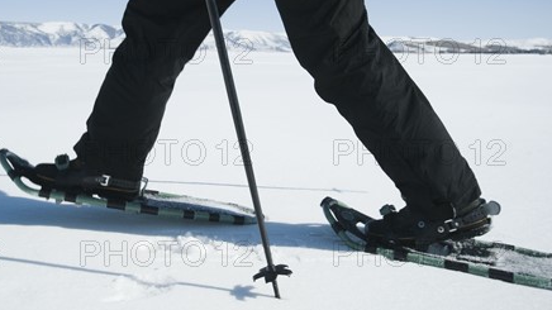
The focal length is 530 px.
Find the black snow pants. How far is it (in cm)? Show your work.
Pixel: (314, 41)
Opposite edges: (128, 6), (466, 162)
Size in the image = √((466 − 128)² + (162 − 6)²) = 372 px
Actual size ≈ 82.4 cm
Depth = focal length × actual size / size in the image = 530 × 82.4 / 372 = 117.4 cm
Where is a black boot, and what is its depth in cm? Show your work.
Pixel: (431, 224)
Opposite edges: (365, 233), (498, 213)
Size in the image = √((498 − 365)² + (233 − 213)²) = 134 px
Actual size ≈ 30.2 cm
Depth = focal length × actual size / size in the image = 530 × 30.2 / 134 = 119.4 cm
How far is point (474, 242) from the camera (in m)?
1.23
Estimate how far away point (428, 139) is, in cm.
116.3
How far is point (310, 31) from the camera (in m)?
1.13
